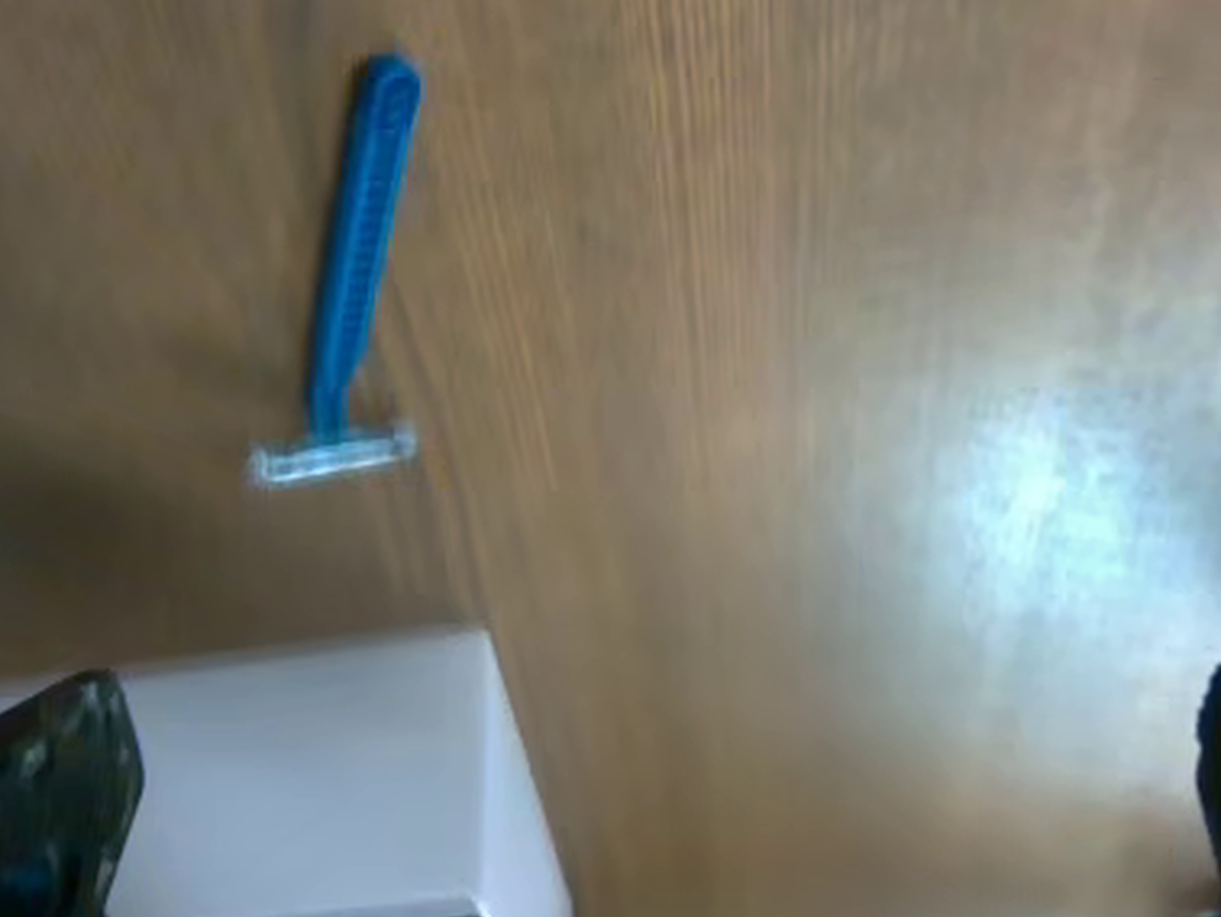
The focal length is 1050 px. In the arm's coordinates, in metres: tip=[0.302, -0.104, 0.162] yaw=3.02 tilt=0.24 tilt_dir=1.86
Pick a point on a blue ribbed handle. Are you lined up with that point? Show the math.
Blue ribbed handle: at (389, 85)
Spot straight below the gripper: (572, 35)
Offset right in the image ≈ -0.040 m
Offset up in the image ≈ -0.008 m
Image right, in the arm's axes = (cos(yaw), sin(yaw)) = (cos(3.02), sin(3.02)) = (-0.993, 0.121)
Image up, in the arm's axes = (-sin(yaw), cos(yaw)) = (-0.121, -0.993)
Move = offset right × image right + offset up × image up = -0.040 × (-0.993, 0.121) + (-0.008) × (-0.121, -0.993) = (0.041, 0.003) m
Goal = tip + move = (0.302, -0.104) + (0.041, 0.003) = (0.343, -0.101) m
Length of the move = √(0.041² + 0.003²) = 0.041 m
Lined up (within 0.02 m)? 0.041 ≥ 0.02, so no
